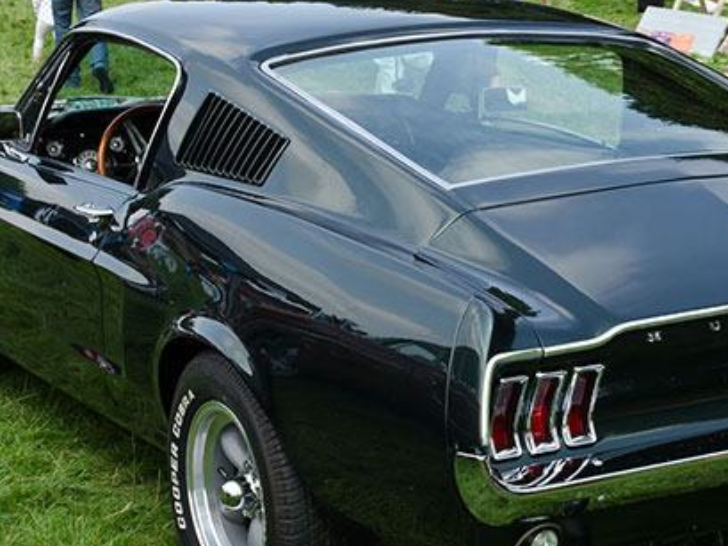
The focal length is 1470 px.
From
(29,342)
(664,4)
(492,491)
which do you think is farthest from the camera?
(664,4)

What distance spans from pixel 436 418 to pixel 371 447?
0.72 ft

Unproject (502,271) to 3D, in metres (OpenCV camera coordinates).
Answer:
(0.27, 0.00, 2.88)

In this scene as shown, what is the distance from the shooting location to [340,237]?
313 centimetres

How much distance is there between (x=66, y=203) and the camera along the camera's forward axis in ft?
13.3

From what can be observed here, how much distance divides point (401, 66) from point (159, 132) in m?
0.65

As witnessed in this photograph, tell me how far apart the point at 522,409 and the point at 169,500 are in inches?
70.2

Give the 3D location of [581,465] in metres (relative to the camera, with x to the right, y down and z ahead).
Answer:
(0.40, 0.35, 2.67)

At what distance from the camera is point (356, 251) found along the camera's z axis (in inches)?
120

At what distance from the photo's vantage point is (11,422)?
4.88 metres

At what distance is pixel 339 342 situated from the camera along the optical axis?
2.93m

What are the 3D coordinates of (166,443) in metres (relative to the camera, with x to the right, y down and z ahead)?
(-0.50, 0.43, 3.76)

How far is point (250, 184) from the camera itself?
3.52 m

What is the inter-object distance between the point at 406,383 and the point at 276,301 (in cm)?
47

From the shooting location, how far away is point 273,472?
310cm

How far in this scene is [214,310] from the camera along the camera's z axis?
3310 millimetres

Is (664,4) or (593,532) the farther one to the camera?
(664,4)

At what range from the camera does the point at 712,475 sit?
9.13ft

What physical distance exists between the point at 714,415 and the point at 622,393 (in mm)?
214

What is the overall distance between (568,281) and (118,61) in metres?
2.15

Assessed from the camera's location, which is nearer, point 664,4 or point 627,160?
point 627,160

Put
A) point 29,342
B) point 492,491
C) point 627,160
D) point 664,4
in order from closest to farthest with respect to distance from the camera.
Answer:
1. point 492,491
2. point 627,160
3. point 29,342
4. point 664,4

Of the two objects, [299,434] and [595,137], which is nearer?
[299,434]
